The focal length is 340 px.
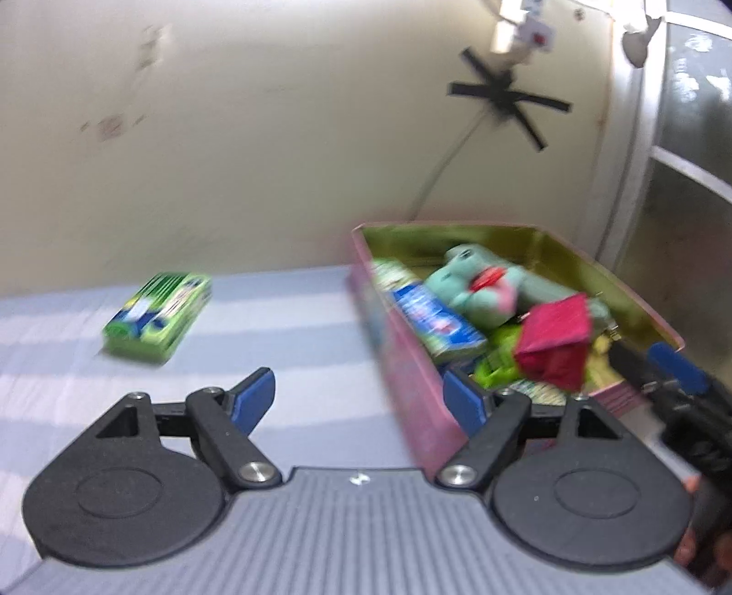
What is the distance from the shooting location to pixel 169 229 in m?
0.382

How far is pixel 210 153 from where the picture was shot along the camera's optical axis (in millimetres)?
347

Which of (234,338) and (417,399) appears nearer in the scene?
(417,399)

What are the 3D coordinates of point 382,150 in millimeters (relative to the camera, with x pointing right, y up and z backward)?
(31, 179, -401)

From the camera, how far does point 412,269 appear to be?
45.6 cm

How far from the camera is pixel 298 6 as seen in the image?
0.898 ft

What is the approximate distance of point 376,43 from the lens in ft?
1.050

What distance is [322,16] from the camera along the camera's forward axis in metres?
0.288

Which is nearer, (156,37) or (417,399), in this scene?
(417,399)

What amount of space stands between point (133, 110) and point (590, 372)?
1.902 feet

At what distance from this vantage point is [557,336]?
0.249 meters

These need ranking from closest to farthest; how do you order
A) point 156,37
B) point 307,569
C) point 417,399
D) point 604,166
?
point 307,569, point 417,399, point 156,37, point 604,166

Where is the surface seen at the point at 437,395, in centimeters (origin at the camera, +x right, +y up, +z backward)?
(4.7, -6.1, -19.3)

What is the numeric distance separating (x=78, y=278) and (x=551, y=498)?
547 mm

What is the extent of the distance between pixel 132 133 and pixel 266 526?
42.1 cm

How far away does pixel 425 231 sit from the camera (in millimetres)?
440

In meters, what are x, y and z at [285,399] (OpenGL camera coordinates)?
(-0.059, -0.087, -0.267)

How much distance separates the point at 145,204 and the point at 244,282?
0.544ft

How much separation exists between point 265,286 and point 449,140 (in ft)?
1.007

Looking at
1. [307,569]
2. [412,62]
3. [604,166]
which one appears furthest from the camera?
[604,166]

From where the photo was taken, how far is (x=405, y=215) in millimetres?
460

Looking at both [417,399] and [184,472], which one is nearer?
[184,472]

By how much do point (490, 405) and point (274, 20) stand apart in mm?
402
